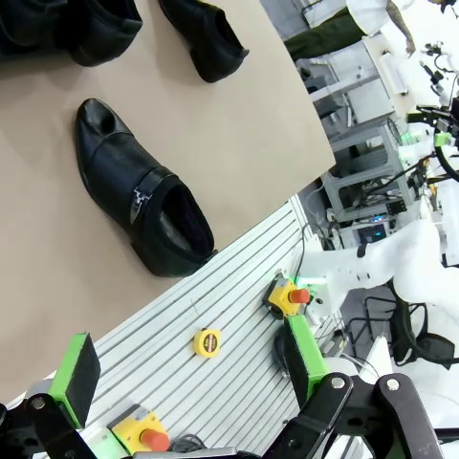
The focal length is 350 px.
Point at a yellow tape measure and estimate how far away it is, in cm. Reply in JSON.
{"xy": [208, 340], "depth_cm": 69.9}
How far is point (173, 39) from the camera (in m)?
0.607
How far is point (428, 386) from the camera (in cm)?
250.4
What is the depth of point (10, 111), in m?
0.393
